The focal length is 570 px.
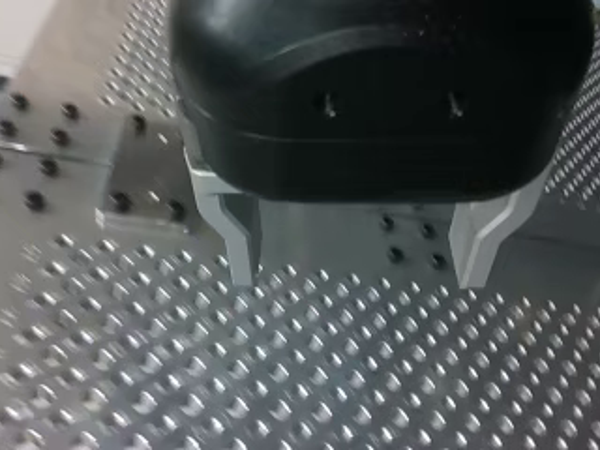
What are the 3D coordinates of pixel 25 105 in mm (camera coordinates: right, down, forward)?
(-173, -75, 368)

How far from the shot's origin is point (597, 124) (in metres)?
0.63

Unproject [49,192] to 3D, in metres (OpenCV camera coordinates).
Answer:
(-0.138, -0.018, 0.321)

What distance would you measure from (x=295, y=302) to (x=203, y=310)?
0.05 meters

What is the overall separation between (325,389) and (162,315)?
87 mm

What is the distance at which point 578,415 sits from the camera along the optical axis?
309 millimetres

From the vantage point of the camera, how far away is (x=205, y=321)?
0.933 feet

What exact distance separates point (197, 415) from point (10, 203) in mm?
156

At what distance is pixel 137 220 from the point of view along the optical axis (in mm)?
319

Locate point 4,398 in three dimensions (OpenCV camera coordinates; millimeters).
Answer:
(-118, 69, 230)

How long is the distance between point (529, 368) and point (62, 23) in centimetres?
42.0

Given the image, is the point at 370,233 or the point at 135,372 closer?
the point at 135,372

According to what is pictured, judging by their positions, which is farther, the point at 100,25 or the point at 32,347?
the point at 100,25

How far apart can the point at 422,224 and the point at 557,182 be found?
179 millimetres

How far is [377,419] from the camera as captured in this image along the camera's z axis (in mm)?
270

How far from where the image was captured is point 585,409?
311 mm

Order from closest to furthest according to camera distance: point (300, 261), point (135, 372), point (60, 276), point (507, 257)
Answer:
1. point (135, 372)
2. point (60, 276)
3. point (300, 261)
4. point (507, 257)

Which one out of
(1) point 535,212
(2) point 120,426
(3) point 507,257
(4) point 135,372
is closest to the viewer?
(2) point 120,426

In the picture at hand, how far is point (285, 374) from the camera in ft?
0.90

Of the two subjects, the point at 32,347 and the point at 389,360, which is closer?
the point at 32,347

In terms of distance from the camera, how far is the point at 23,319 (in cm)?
25.8

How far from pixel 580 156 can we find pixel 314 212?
1.071 ft

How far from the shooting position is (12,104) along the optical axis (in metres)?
0.37
